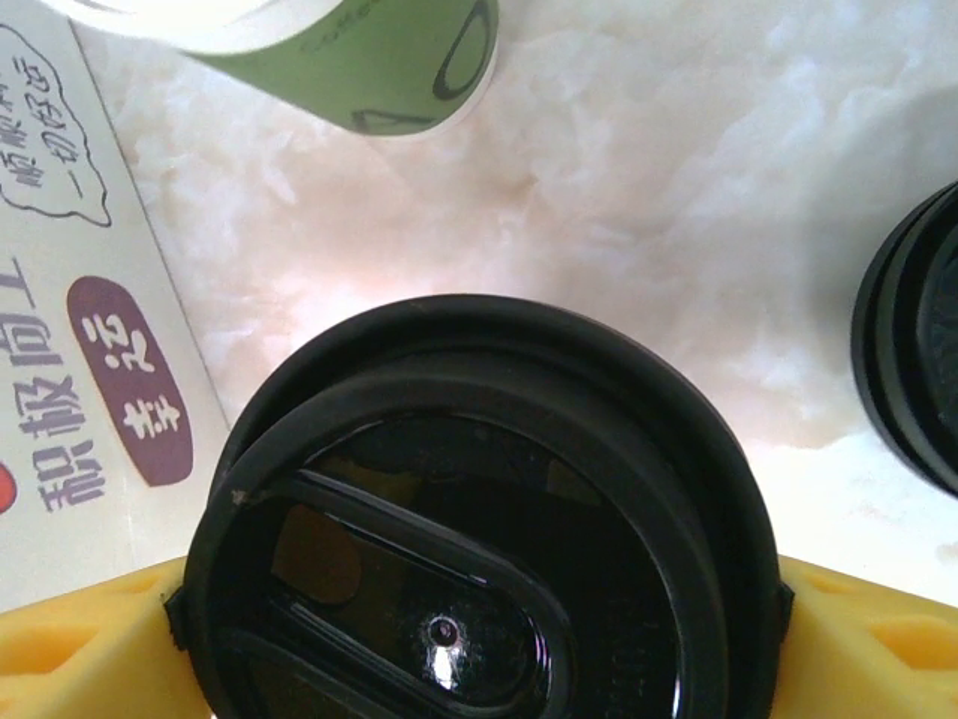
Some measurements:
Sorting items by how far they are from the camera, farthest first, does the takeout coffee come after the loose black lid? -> yes
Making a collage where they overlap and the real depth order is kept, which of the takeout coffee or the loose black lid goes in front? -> the takeout coffee
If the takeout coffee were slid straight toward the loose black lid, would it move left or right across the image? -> right
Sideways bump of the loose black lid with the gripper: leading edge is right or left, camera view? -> right
